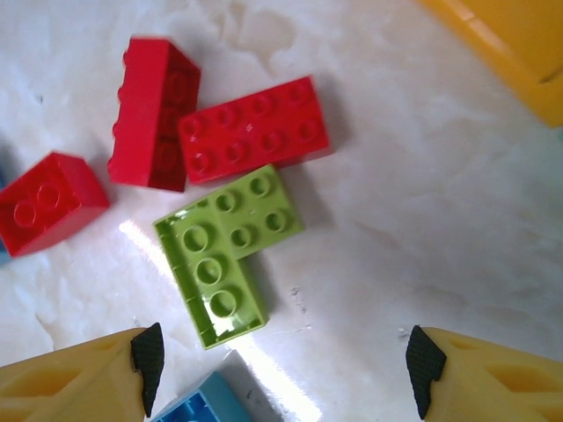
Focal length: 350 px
**Question:** Numbering the items starting from the image's left edge, which gets number 1, the small red square at (x=48, y=200) or the flat red eight-stud brick at (x=253, y=131)?
[a] the flat red eight-stud brick [b] the small red square
**Answer:** [b] the small red square

**Question:** With only leftward moves allowed in the camera's view, which of the small red square at (x=48, y=200) or the flipped lime brick at (x=215, y=294) should be moved to close the gap between them?
[a] the flipped lime brick [b] the small red square
**Answer:** [a] the flipped lime brick

